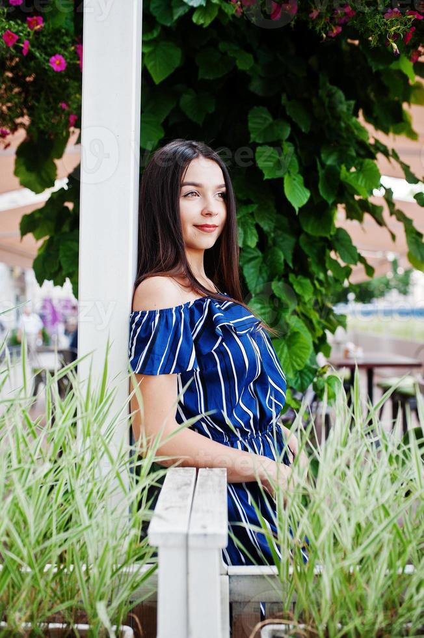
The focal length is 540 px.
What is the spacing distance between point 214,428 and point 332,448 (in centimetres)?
43

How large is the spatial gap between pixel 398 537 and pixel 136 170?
835 mm

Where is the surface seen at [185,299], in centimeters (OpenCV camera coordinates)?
(-6, -4, 117)

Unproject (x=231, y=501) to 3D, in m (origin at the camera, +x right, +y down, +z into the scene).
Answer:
(0.04, 0.37, 1.09)

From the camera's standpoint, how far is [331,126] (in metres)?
1.81

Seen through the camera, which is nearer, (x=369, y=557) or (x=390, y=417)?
(x=369, y=557)

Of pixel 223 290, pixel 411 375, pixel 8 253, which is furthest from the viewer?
pixel 8 253

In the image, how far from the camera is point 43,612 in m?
0.68

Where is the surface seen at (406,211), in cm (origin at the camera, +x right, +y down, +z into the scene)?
(186, -103, 517)

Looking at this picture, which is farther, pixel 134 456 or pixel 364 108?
pixel 364 108

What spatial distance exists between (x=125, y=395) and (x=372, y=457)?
497 mm

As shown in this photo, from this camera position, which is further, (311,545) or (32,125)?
(32,125)

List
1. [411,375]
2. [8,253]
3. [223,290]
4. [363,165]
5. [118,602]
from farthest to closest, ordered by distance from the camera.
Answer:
[8,253] > [411,375] > [363,165] > [223,290] > [118,602]

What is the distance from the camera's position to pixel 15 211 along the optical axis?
576 centimetres

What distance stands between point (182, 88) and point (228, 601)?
57.8 inches

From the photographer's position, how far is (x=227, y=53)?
1.62m

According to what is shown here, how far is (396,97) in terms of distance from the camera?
6.56 feet

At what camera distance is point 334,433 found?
80 cm

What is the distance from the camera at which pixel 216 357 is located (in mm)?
1142

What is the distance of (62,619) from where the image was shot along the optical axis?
2.33ft

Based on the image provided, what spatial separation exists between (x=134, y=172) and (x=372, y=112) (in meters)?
1.29

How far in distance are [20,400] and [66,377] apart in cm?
415

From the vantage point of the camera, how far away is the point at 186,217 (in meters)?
1.24
